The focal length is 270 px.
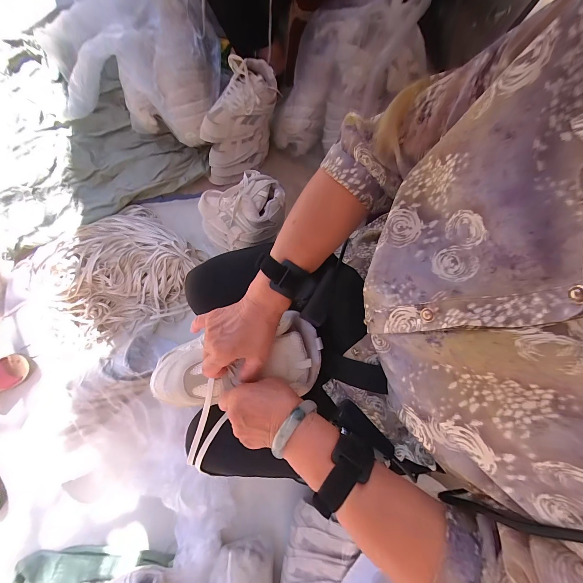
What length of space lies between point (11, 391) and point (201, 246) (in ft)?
2.16

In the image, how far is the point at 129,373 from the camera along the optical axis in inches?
24.55

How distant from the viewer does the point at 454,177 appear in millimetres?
188

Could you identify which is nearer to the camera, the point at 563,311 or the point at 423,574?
the point at 563,311

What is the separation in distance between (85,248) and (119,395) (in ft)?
1.38

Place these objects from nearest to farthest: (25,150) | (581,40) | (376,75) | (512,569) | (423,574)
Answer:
(581,40)
(512,569)
(423,574)
(376,75)
(25,150)

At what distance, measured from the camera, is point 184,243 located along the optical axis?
0.81m

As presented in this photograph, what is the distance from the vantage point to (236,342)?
300 millimetres

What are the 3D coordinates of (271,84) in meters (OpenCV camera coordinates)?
(-0.055, -0.582, 0.753)

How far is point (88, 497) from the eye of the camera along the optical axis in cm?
69.7

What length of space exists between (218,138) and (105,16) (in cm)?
65.4

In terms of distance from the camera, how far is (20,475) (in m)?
0.69

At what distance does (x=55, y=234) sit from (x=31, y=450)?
601mm

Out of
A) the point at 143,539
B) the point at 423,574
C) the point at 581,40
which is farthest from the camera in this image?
the point at 143,539

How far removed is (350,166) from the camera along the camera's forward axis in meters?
0.26

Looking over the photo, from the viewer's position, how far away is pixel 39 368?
2.475 ft

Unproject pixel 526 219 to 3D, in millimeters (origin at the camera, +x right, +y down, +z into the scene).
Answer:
(141, -43, 160)

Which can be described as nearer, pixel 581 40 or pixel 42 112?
pixel 581 40

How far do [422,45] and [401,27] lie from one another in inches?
5.98

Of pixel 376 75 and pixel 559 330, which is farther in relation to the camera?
pixel 376 75

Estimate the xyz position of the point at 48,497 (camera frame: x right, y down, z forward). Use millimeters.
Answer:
(-626, 532, 690)

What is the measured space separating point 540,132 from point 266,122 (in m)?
0.81

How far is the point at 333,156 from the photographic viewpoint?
269 millimetres
